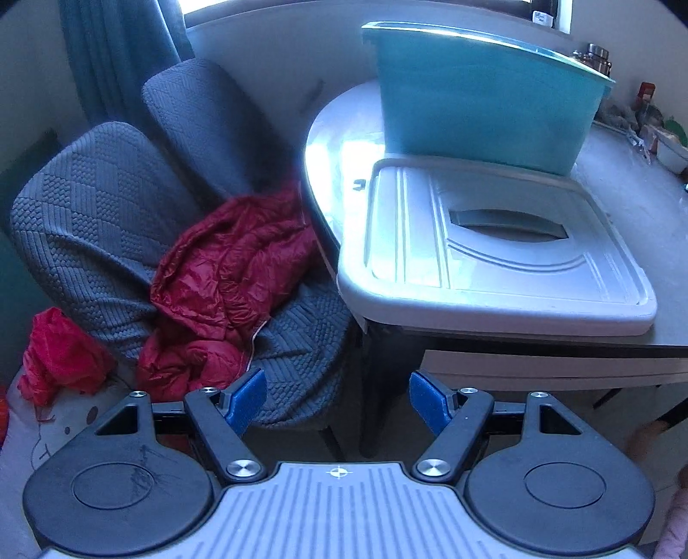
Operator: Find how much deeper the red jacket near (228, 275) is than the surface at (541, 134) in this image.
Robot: ~30.2 centimeters
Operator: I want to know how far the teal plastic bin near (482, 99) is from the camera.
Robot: ~29.5 centimeters
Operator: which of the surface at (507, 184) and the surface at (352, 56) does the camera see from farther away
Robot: The surface at (352, 56)
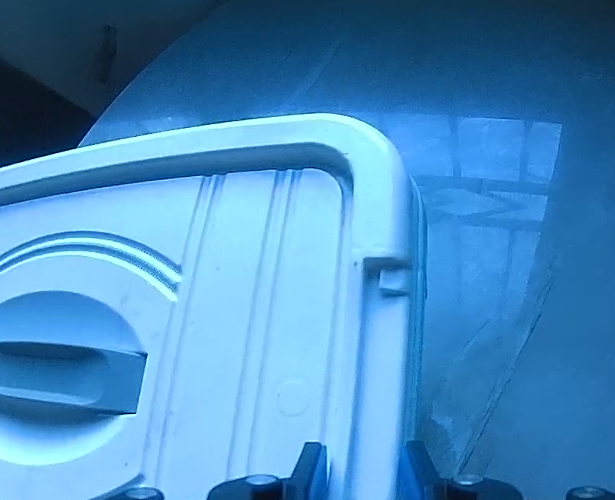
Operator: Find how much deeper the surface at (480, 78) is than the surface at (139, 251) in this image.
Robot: ~22.1 centimeters
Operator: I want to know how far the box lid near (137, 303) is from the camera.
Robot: ~20.4 centimeters
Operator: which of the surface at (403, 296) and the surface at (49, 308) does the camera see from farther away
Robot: The surface at (49, 308)
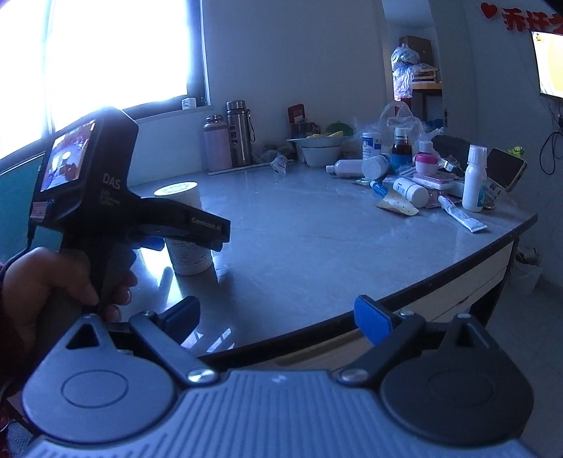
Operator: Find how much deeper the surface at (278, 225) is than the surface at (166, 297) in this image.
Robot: ~13.6 centimeters
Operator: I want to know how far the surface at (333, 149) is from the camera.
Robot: ~67.6 centimeters
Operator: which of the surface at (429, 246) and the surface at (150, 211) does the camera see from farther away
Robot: The surface at (429, 246)
